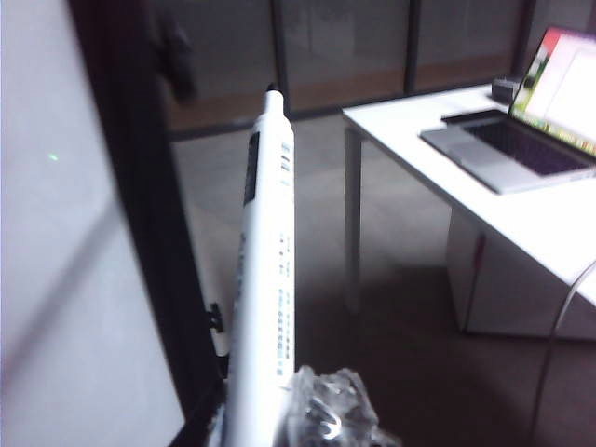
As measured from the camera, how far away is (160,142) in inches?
9.32

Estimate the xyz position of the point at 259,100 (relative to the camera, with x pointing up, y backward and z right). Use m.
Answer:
(0.864, -2.999, -0.311)

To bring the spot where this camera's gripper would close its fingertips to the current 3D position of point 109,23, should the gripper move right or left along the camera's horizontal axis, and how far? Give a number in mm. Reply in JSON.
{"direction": "left", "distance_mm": 85}

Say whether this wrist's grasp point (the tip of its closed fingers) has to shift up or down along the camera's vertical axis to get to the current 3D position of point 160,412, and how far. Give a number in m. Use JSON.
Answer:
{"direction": "down", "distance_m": 0.122}

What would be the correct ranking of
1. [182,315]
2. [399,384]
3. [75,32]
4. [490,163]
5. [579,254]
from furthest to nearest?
[399,384], [490,163], [579,254], [182,315], [75,32]

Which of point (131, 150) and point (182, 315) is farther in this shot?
point (182, 315)

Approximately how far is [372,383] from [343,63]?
94.85 inches

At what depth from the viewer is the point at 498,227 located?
0.695 meters

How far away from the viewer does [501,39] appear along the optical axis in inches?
134.53

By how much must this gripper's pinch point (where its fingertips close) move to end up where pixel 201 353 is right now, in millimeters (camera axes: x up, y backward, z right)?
(-63, -229, -69)

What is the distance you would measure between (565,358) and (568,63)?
3.209 ft

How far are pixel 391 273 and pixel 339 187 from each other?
2.406 ft

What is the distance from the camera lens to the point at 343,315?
5.142 ft

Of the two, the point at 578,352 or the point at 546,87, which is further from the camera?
the point at 578,352

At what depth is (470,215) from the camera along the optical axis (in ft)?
2.458

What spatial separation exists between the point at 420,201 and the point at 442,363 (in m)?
0.976

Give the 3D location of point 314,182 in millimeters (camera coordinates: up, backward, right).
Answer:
(228, -2399, 62)

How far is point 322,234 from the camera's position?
77.72 inches

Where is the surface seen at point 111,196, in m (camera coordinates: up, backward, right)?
(0.016, -0.257, -0.116)

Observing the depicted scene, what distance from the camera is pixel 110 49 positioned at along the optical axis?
0.698 ft

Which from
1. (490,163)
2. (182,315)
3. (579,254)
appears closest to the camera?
(182,315)

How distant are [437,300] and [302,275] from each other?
0.537 m

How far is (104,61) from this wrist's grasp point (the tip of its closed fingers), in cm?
19.3

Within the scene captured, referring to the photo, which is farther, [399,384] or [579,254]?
[399,384]

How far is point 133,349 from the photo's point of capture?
31.4 centimetres

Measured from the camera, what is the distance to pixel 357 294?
4.897ft

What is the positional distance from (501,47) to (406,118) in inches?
115.16
